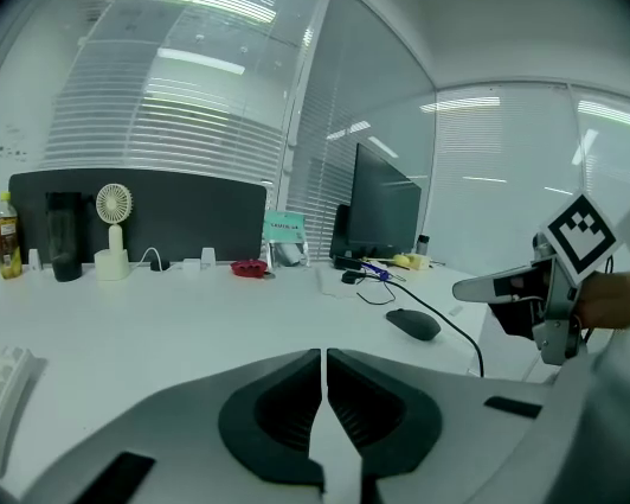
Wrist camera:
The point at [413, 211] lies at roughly 0.908 m from the camera.
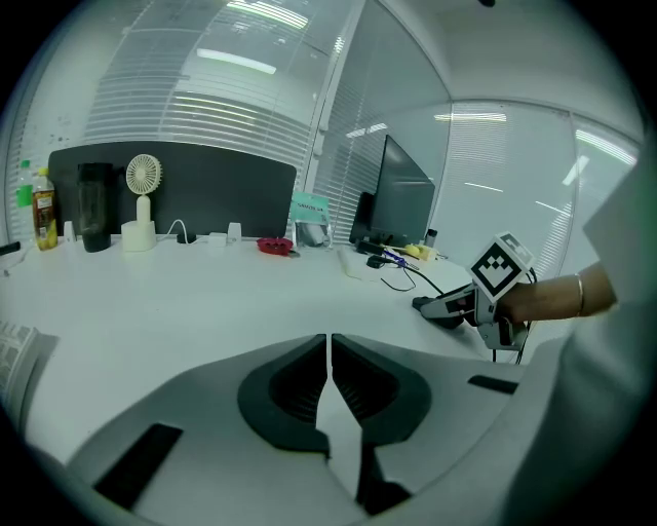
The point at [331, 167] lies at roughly 0.554 m from the camera.
